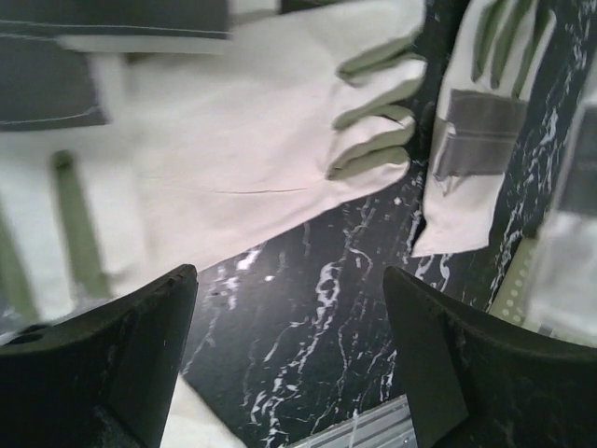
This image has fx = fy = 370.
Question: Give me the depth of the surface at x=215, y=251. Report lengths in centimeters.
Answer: The depth is 23.2 centimeters.

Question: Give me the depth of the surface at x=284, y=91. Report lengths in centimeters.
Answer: The depth is 21.3 centimeters.

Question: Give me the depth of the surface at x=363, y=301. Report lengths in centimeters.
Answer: The depth is 35.1 centimeters.

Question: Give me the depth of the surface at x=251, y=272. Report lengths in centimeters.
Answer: The depth is 26.7 centimeters.

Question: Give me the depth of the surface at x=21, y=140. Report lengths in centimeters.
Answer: The depth is 15.2 centimeters.

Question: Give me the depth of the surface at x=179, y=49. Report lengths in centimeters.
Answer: The depth is 16.5 centimeters.

